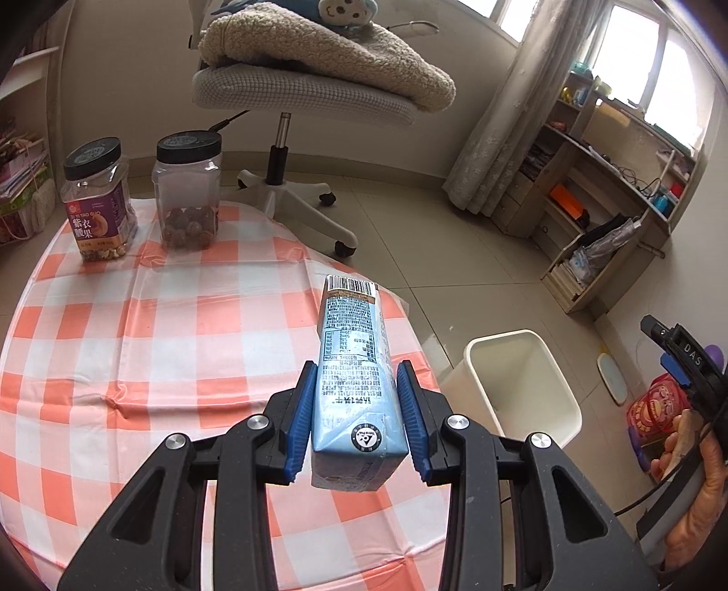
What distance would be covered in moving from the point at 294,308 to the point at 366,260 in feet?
1.89

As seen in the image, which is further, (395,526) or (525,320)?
(525,320)

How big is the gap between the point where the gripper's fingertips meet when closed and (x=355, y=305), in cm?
3.5

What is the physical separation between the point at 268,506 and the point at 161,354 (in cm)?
19.7

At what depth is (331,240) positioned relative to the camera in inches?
35.53

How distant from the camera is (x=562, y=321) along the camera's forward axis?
1.06 metres

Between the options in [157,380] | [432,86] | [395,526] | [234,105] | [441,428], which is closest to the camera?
[441,428]

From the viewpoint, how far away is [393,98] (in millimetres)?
450

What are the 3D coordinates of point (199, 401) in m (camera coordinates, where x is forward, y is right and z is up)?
(0.237, -0.160, -0.101)

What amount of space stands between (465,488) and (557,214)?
1758mm

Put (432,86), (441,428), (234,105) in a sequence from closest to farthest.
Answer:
(441,428) → (234,105) → (432,86)

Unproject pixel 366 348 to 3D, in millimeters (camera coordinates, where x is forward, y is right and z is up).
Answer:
(117, 3, -20)

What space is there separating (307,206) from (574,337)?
1.25m

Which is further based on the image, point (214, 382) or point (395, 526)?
point (214, 382)

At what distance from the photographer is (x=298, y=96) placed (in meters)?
0.35

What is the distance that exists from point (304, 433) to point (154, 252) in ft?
1.30

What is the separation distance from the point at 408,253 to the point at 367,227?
0.19 metres

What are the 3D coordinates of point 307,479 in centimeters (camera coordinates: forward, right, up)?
(22.2, -4.8, -16.8)

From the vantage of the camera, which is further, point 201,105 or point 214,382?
point 201,105

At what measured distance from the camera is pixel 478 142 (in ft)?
3.72

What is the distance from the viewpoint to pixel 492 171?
1.19 meters

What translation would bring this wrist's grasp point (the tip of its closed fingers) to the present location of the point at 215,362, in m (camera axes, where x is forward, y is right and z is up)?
(0.142, -0.155, -0.032)

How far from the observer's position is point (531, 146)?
112.0cm

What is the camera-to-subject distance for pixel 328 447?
0.258 feet

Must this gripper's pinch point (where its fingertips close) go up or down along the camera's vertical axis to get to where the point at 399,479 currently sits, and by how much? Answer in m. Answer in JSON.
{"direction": "down", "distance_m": 0.148}

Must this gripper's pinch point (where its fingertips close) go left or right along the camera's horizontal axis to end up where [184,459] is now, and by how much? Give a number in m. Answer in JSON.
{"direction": "left", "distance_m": 0.046}

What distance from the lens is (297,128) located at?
106.1 centimetres
